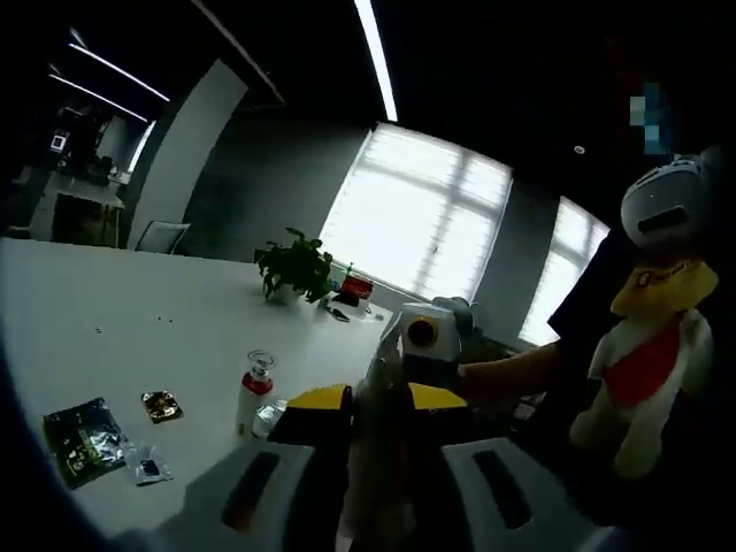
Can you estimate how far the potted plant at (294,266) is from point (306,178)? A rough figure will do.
2.1 m
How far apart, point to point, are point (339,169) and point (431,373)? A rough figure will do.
2.8 m
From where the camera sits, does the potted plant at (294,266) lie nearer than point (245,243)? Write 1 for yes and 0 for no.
1
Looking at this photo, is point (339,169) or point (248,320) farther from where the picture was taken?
point (339,169)
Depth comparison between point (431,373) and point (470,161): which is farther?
point (470,161)
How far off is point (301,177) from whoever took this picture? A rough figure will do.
2.7 m
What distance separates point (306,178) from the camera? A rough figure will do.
2.7 m
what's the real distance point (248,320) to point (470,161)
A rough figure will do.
2.8 m
